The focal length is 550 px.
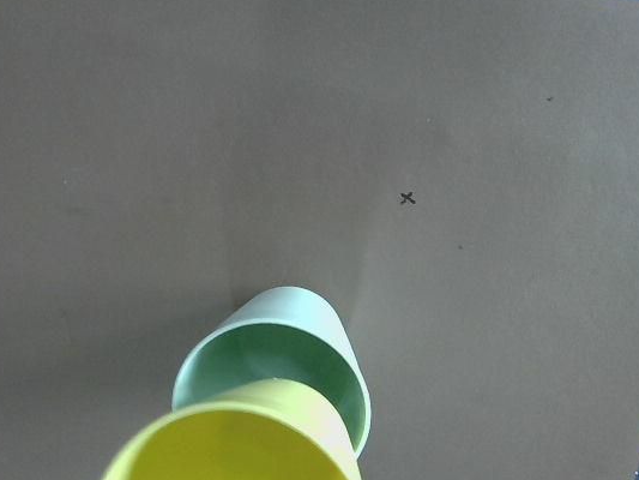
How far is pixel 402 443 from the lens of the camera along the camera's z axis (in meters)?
0.305

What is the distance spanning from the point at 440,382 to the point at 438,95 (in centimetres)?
15.1

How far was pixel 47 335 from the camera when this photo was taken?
0.300 metres

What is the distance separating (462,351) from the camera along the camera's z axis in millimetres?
297

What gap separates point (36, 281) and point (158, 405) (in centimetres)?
9.4

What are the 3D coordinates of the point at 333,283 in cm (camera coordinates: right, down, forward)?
(0.8, 2.3, 29.3)

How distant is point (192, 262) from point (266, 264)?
39 millimetres

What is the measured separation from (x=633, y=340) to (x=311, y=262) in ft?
0.575

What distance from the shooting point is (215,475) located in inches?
7.83

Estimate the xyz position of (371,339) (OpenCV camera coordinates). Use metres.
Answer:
(0.028, 0.053, 0.297)

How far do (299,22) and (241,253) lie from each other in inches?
4.73

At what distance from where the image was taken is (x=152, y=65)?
27.8 centimetres

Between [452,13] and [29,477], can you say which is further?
[29,477]

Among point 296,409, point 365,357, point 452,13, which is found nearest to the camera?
point 296,409

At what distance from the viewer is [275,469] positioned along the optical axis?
206 millimetres

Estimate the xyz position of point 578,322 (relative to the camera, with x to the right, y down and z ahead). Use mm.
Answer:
(136, 43, 294)

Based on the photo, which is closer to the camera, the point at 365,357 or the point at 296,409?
the point at 296,409

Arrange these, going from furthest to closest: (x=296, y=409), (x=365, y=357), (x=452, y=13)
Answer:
(x=365, y=357), (x=452, y=13), (x=296, y=409)

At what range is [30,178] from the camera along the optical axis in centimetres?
28.8

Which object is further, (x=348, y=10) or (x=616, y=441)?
(x=616, y=441)

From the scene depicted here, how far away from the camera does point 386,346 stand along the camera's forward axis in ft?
0.976

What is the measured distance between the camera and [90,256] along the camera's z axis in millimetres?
293

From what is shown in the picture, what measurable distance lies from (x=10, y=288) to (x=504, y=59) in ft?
0.929
